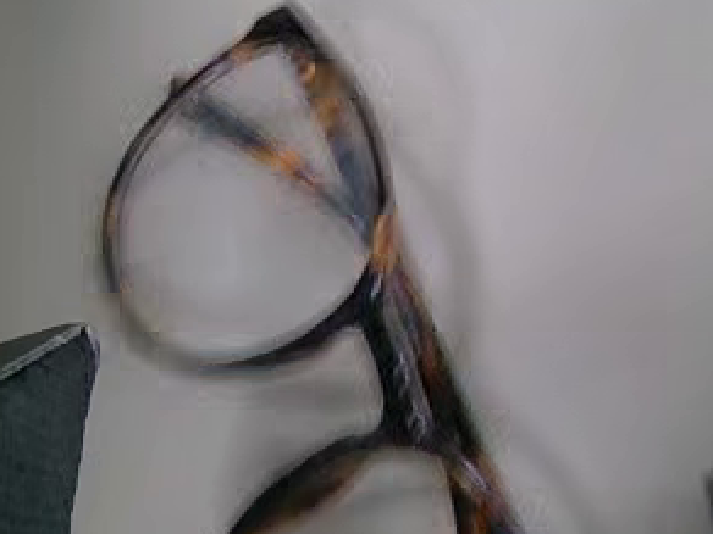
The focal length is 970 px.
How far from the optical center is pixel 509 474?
0.450 feet

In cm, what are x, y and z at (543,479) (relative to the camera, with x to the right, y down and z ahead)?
(2.7, 3.0, 13.8)

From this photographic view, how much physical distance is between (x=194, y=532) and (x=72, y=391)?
0.043 m

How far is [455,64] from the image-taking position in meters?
0.169

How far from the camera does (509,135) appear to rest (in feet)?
0.538

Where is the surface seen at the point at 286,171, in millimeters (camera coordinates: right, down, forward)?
(-11, -15, 156)

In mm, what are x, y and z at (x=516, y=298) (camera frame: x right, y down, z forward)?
(25, 5, 150)

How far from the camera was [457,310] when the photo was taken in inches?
5.82

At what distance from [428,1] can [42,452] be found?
0.390 ft

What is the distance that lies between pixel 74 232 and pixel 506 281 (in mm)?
67

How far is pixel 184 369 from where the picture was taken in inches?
5.45

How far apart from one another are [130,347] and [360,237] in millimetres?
39

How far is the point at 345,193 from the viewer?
155 mm

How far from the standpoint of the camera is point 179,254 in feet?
0.482

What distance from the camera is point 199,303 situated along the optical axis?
0.471ft

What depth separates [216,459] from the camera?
0.436 feet
